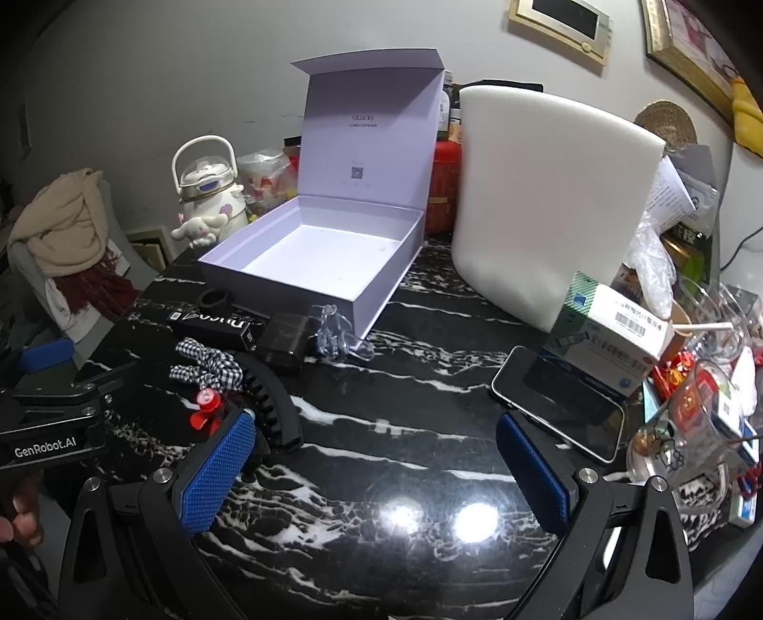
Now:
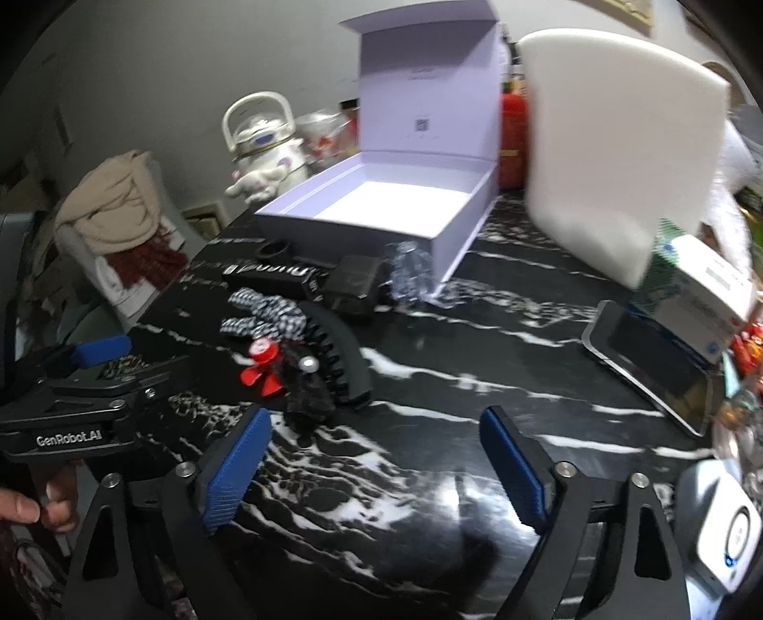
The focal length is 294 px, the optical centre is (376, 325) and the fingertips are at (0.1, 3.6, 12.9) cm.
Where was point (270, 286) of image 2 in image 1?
[212, 337]
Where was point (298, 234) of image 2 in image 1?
[236, 285]
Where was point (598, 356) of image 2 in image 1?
[505, 399]
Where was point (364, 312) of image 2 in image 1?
[293, 365]
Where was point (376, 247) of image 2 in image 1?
[304, 305]
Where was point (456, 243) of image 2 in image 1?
[379, 296]
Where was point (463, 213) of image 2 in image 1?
[387, 266]
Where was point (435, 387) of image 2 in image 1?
[354, 431]
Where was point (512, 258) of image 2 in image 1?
[431, 308]
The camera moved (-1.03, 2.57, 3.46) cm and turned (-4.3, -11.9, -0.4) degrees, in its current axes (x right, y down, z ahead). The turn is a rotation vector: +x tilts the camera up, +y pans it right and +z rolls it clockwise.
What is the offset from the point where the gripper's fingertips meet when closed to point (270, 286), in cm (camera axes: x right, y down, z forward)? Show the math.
Match in image 1: (212, 337)
Lens distortion: too large to triangulate
Depth ~ 27.3 cm
Right of the camera ~ -10.4 cm
Down from the camera ~ -3.8 cm
From the fingertips = (right, down, depth) - fingertips = (-10.4, -3.8, 27.3) - (0.1, 3.6, 12.9) = (-10.5, -7.4, 14.4) cm
Would closing now pinch that exact spot? no
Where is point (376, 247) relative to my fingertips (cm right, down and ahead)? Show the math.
Match in image 1: (304, 305)
Lens distortion: small
Corrected for the turn = (304, 305) rotated by (4.3, 11.9, 0.4) degrees = (366, 283)
Disparity in y = 283 - 247 = 36 px
Pixels from centre = 283 - 325 = -42 px
Depth = (focal length * move down - pixels from centre * move ahead) / disparity = (294 * 2.57 - (-42) * 3.46) / 36 = (755.58 - (-145.32)) / 36 = 900.9 / 36 = 25.0 cm
Right of the camera ~ 0.0 cm
Down from the camera ~ -6.8 cm
From the fingertips = (right, down, depth) - fingertips = (0.0, -6.8, 25.0) - (0.1, 3.6, 12.9) = (-0.1, -10.4, 12.1) cm
Would closing now pinch that exact spot? no
